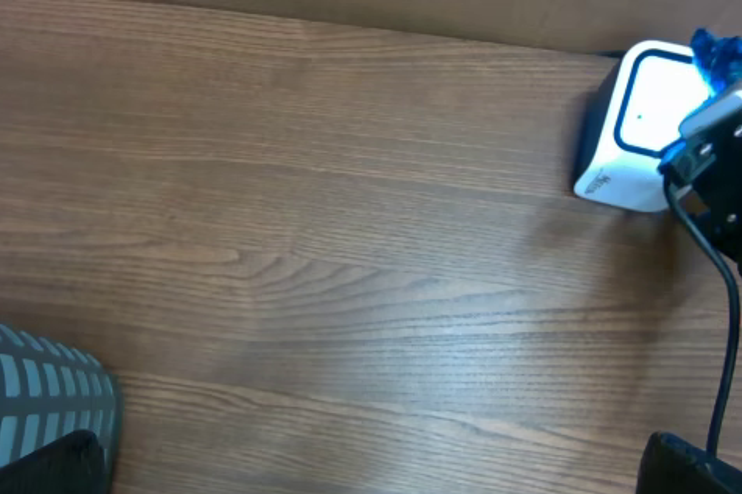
Query: Would moving the gripper 120 millimetres in its pointing direction leave it still before the blue packet at (728,63)?
Result: Yes
Query: From the wrist cam's point of view, where is the blue packet at (728,63) relative to the gripper's aim, horizontally and vertically, in millimeters?
Result: Right 230 millimetres and up 57 millimetres
Query: In the approach direction, what's the distance between the fingertips and the scanner at (636,133), in millimeters?
Result: Approximately 367 millimetres
Query: From the jaws, how far left or right is the scanner at (636,133), in millimeters?
Result: Right 229 millimetres
